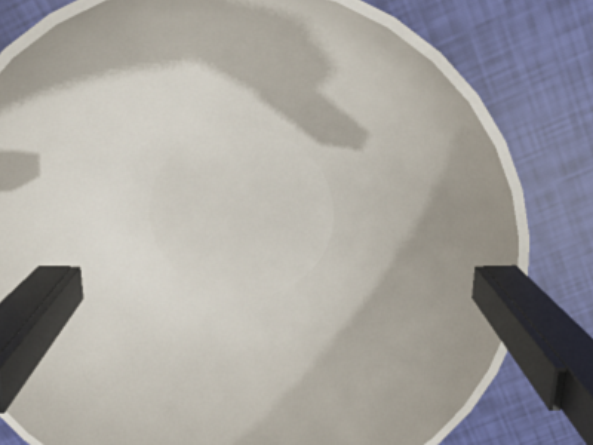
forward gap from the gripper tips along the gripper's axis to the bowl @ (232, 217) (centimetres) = 6.9
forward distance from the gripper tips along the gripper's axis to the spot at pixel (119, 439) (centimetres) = 3.3
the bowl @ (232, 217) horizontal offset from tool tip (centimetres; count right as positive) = -1.8
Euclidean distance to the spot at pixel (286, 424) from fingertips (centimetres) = 9.4
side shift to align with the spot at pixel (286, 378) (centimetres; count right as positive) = 0.3
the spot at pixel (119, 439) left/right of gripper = left
